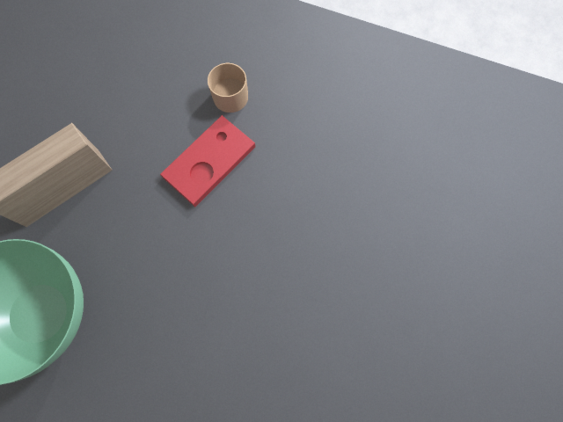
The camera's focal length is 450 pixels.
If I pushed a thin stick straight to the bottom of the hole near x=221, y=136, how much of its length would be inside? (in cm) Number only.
0.6
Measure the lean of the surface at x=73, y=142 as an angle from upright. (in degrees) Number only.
90
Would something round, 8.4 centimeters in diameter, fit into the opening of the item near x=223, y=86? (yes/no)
no
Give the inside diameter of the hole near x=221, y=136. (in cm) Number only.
1.1
